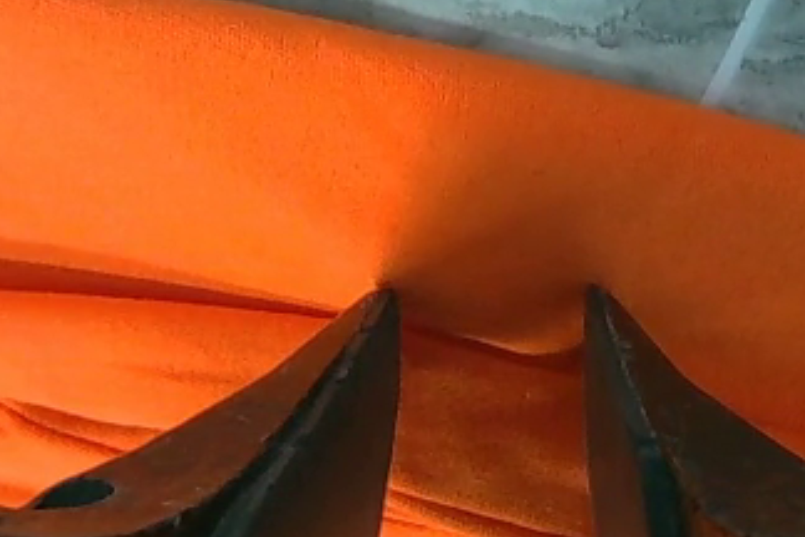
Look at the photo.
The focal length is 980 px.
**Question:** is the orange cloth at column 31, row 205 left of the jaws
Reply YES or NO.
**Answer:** YES.

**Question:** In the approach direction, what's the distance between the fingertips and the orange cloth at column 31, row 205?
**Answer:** About 0.3 inches.

